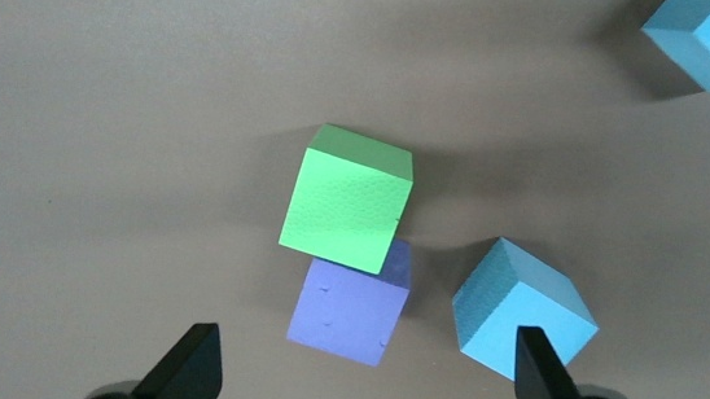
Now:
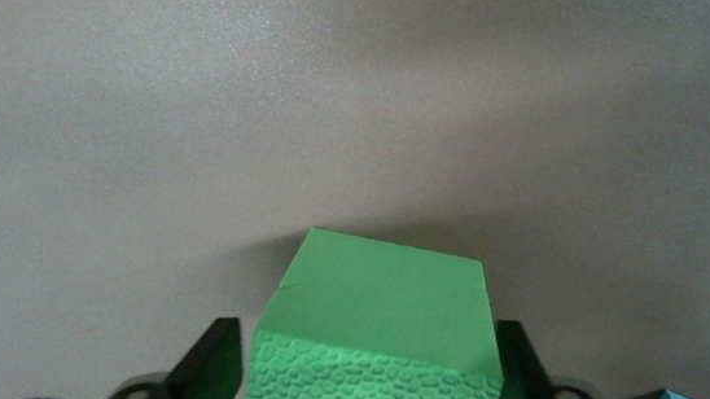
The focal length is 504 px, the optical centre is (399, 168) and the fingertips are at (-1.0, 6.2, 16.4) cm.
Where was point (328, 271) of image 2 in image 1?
[337, 137]
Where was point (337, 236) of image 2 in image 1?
[338, 128]
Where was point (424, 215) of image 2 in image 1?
[385, 125]
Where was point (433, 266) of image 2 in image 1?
[386, 149]
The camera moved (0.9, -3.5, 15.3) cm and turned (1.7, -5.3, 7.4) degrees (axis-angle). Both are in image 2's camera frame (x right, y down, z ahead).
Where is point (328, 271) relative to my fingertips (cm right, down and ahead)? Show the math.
Same point in image 1: (337, 137)
Lens distortion: small
Without the rotation = (337, 137) rotated by (-1.7, 5.3, -7.4) degrees = (381, 157)
Disparity in y = 157 − 271 = -114 px
Pixels from centre = 157 − 168 = -11 px
Depth = (focal length × move down − pixels from centre × move ahead) ÷ disparity = (504 × (-3.5) − (-11) × 15.3) ÷ (-114) = (-1764 − (-168.3)) ÷ (-114) = -1595.7 ÷ (-114) = 14.0 cm
Right of the camera = (x − centre x) × depth ÷ focal length = (328 − 399) × 14.0 ÷ 504 = -2.0 cm
Down from the camera = (y − centre y) × depth ÷ focal length = (271 − 168) × 14.0 ÷ 504 = 2.9 cm
From the fingertips = (right, down, depth) − fingertips = (-2.0, 2.9, 14.0) − (-1.0, 6.2, 16.4) = (-1.0, -3.3, -2.4) cm
Between the fingers? no
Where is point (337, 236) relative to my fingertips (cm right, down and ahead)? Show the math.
Same point in image 1: (338, 128)
Lens distortion: small
Without the rotation = (338, 128) rotated by (-1.7, 5.3, -7.4) degrees = (381, 148)
Disparity in y = 148 − 236 = -88 px
Pixels from centre = 148 − 168 = -20 px
Depth = (focal length × move down − pixels from centre × move ahead) ÷ disparity = (504 × (-3.5) − (-20) × 15.3) ÷ (-88) = (-1764 − (-306)) ÷ (-88) = -1458 ÷ (-88) = 16.6 cm
Right of the camera = (x − centre x) × depth ÷ focal length = (337 − 399) × 16.6 ÷ 504 = -2.0 cm
Down from the camera = (y − centre y) × depth ÷ focal length = (236 − 168) × 16.6 ÷ 504 = 2.2 cm
From the fingertips = (right, down, depth) − fingertips = (-2.0, 2.2, 16.6) − (-1.0, 6.2, 16.4) = (-1.0, -4.0, 0.2) cm
Between the fingers? no
